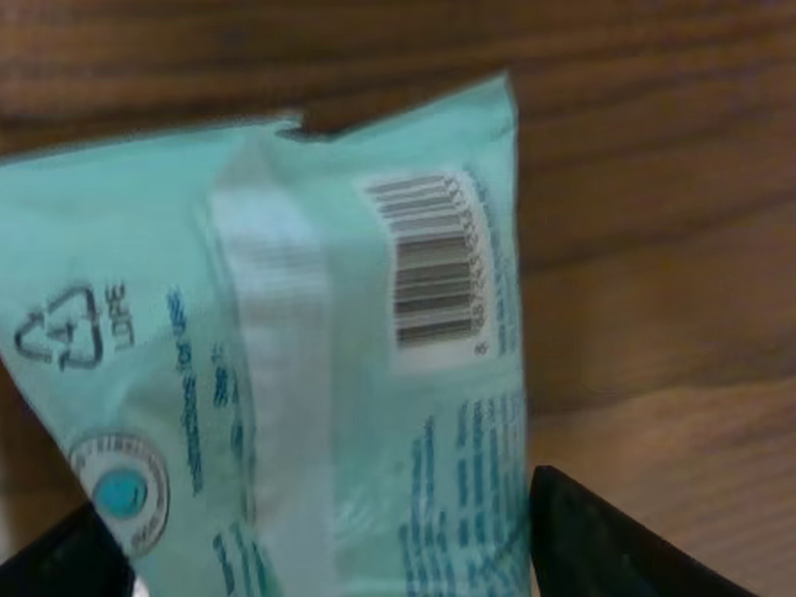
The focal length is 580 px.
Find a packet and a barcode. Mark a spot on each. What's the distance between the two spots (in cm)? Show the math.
Packet: at (238, 285), depth ≈ 7.4 cm
Barcode: at (423, 203), depth ≈ 8.1 cm
Difference in the image plane ≈ 2.8 cm
Depth difference = 8.1 - 7.4 = 0.7 cm
Distance = √(difference in the image plane² + depth difference²) = √(2.8² + 0.7²) = 2.9 cm
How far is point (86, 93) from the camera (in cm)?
8.7
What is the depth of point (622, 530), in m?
0.07
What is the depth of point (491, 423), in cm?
8.4
